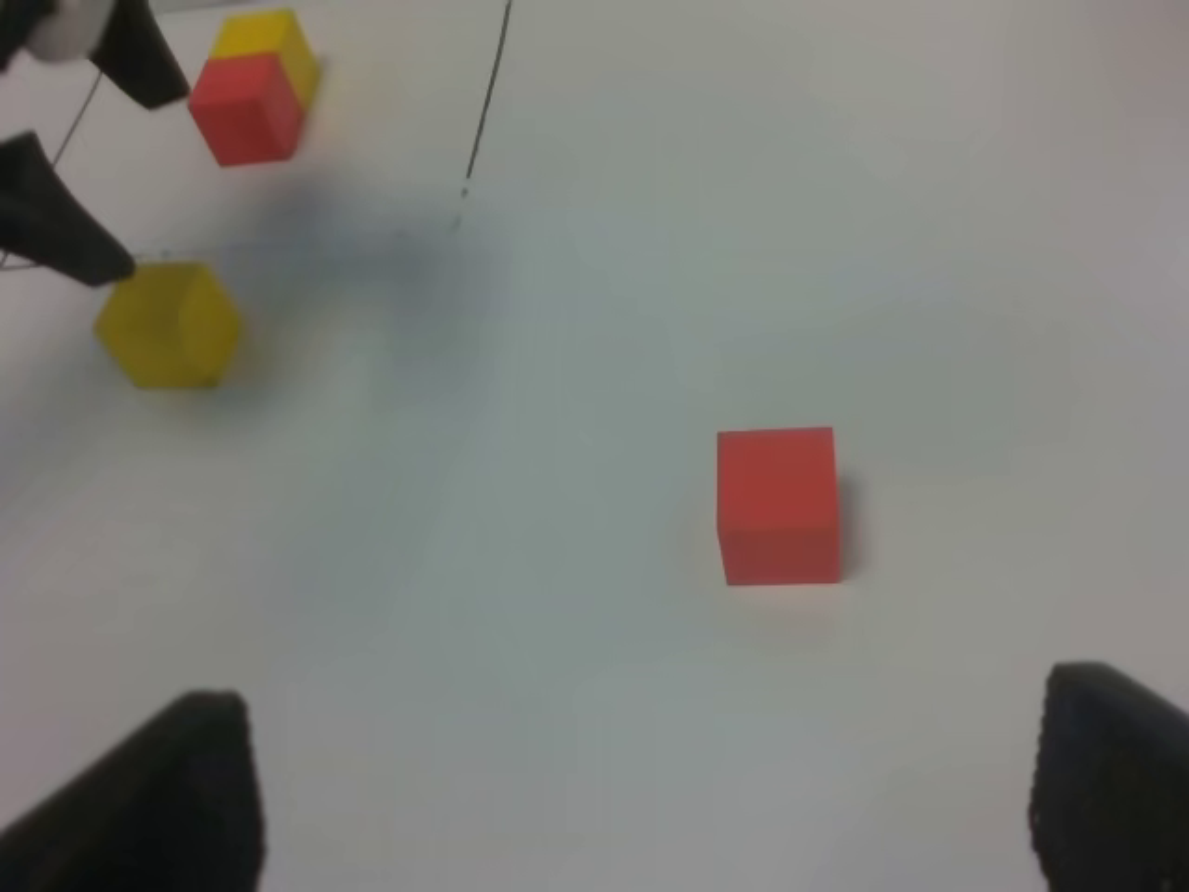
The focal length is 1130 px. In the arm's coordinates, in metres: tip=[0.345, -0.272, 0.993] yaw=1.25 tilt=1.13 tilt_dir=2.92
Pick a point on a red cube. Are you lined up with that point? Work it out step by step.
Red cube: pixel (777, 504)
Where the gripper would land if it went straight down: below the image
Error right in the image ≈ 0.027 m
Error up in the image ≈ 0.175 m
Image right, in the arm's axes = (cos(yaw), sin(yaw)) = (cos(1.25), sin(1.25)) = (0.315, 0.949)
Image up, in the arm's axes = (-sin(yaw), cos(yaw)) = (-0.949, 0.315)
Move = error right × image right + error up × image up = 0.027 × (0.315, 0.949) + 0.175 × (-0.949, 0.315) = (-0.158, 0.081) m
New position = tip + move = (0.345, -0.272) + (-0.158, 0.081) = (0.187, -0.191) m
Length of the move = √((-0.158)² + 0.081²) = 0.178 m
Lined up (within 0.02 m)? 0.178 ≥ 0.02, so no
